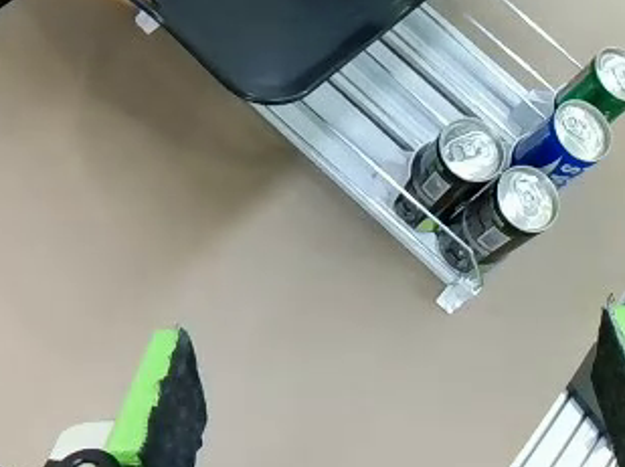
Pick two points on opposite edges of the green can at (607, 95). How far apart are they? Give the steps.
Real span ≈ 4.9 cm
Opposite edges: (583, 70), (624, 112)
Span in pixels = √((624 − 583)² + (112 − 70)²) = 59 px
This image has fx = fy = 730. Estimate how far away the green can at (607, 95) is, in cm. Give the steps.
Depth = focal length × real span / span in pixels = 730 × 4.9 / 59 = 60.6 cm
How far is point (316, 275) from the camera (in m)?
0.587
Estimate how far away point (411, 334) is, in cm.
58.5
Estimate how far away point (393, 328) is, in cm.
58.3
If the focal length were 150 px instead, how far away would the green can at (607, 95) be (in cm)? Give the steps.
Depth = focal length × real span / span in pixels = 150 × 4.9 / 59 = 12.5 cm
